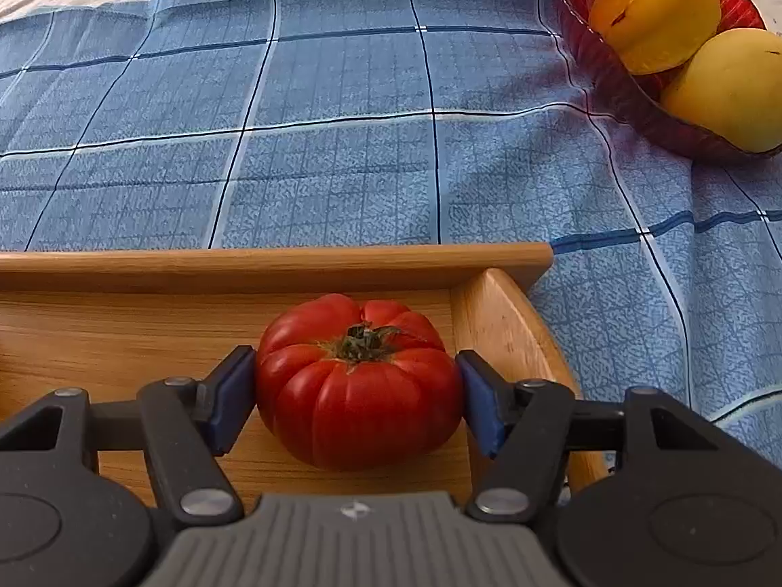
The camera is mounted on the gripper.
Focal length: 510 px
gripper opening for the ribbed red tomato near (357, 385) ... 50 mm
